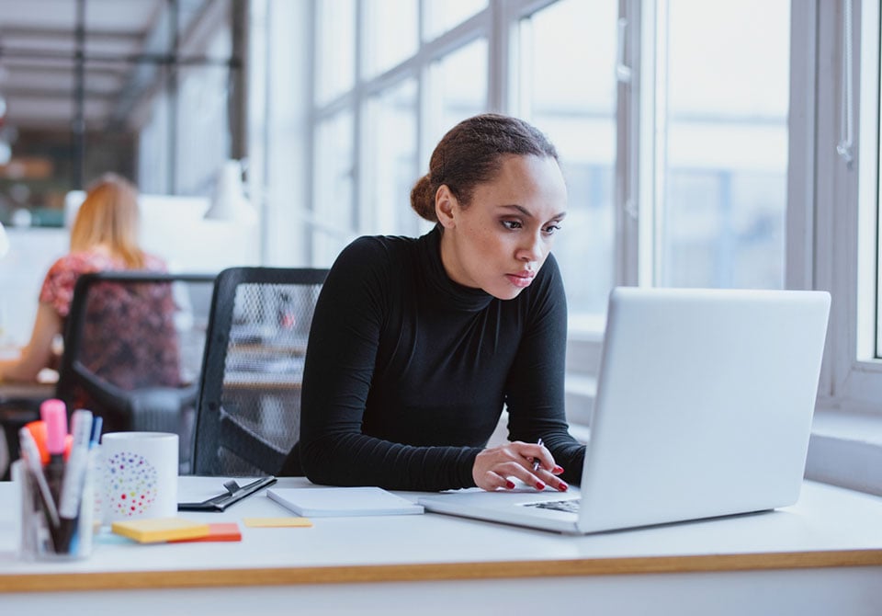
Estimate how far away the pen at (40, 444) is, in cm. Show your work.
Edge pixels: (28, 422), (48, 463)
Physical size across the view ≈ 4.4 cm
Size in pixels = √((48 − 28)² + (463 − 422)²) = 46 px
Focal length ≈ 1090 px
Distance = focal length × physical size ÷ size in pixels = 1090 × 4.4 ÷ 46 = 104.3 cm
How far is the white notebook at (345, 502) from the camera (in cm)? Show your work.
Edge pixels: (275, 502), (417, 503)
Physical size across the view ≈ 17.6 cm
Size in pixels = √((417 − 275)² + (503 − 502)²) = 142 px
Distance = focal length × physical size ÷ size in pixels = 1090 × 17.6 ÷ 142 = 135.1 cm
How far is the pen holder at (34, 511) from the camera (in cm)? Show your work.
Edge pixels: (22, 460), (22, 558)
Physical size across the view ≈ 9.3 cm
Size in pixels = 558 − 460 = 98 px
Distance = focal length × physical size ÷ size in pixels = 1090 × 9.3 ÷ 98 = 103.4 cm
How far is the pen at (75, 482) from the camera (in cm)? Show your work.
Edge pixels: (85, 410), (62, 555)
Physical size across the view ≈ 14.0 cm
Size in pixels = √((85 − 62)² + (555 − 410)²) = 147 px
Distance = focal length × physical size ÷ size in pixels = 1090 × 14.0 ÷ 147 = 103.8 cm
